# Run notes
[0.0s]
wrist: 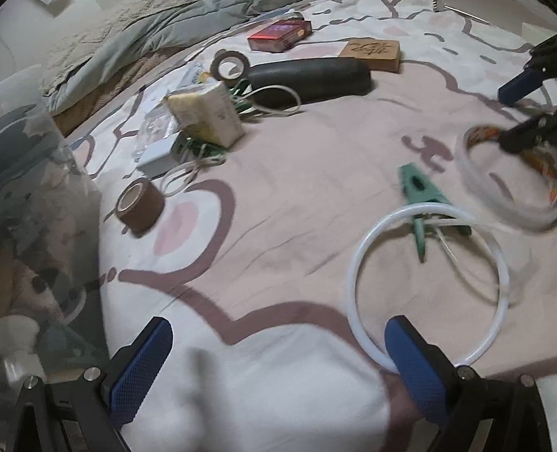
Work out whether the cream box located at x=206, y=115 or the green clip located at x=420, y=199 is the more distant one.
Of the two, the cream box located at x=206, y=115 and the green clip located at x=420, y=199, the farther is the cream box.
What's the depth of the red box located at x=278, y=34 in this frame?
In camera coordinates, the red box located at x=278, y=34 has a depth of 28.1 centimetres.
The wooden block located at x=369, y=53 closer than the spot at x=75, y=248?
No
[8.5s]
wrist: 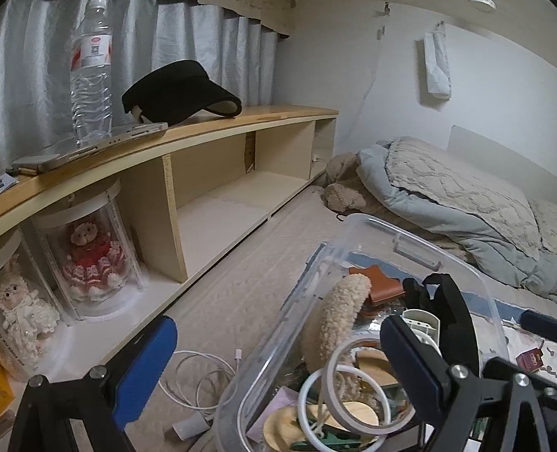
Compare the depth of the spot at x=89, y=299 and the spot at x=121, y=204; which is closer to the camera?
For the spot at x=89, y=299 versus the spot at x=121, y=204, closer to the camera is the spot at x=89, y=299.
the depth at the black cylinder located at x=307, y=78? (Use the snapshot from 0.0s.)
The estimated depth of the black cylinder located at x=307, y=78 from the camera is 19.4 centimetres.
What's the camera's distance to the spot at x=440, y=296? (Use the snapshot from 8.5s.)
Judging by eye, the spot at x=440, y=296 is 26.4 centimetres from the camera.
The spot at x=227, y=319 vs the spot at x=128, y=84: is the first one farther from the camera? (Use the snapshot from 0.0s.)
No
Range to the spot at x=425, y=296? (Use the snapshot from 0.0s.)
The camera sees the spot at x=425, y=296 at a depth of 10.1 centimetres.
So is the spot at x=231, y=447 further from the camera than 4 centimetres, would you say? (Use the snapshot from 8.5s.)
Yes
